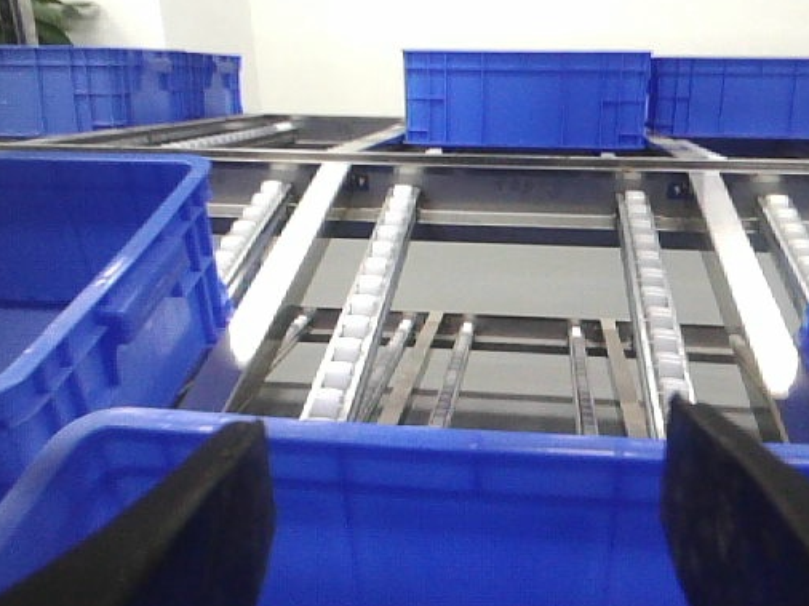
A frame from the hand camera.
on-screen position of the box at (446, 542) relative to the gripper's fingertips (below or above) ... below
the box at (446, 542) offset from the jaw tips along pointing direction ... 0.246 m
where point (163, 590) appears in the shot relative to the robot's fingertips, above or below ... below
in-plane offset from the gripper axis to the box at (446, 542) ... 0.007 m to the left; 0.224 m down
